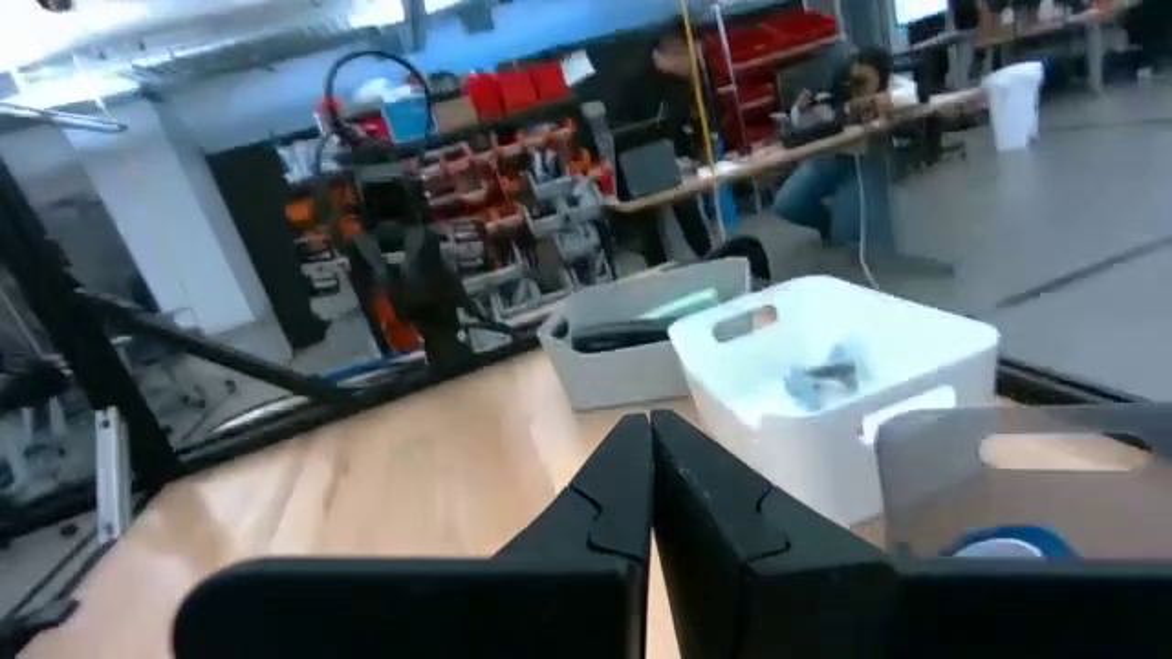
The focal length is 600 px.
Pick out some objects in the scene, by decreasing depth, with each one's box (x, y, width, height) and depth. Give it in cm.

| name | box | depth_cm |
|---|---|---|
| red storage bin | [729, 27, 47, 37] | 451.1 |
| white plastic bin | [982, 62, 62, 90] | 392.0 |
| red storage bin | [529, 62, 41, 41] | 224.4 |
| red storage bin | [496, 70, 42, 45] | 222.9 |
| red storage bin | [467, 73, 37, 50] | 221.1 |
| gray plastic bin | [538, 258, 213, 154] | 52.2 |
| white plastic bin | [670, 276, 330, 249] | 47.8 |
| blue tape roll | [941, 525, 136, 33] | 23.6 |

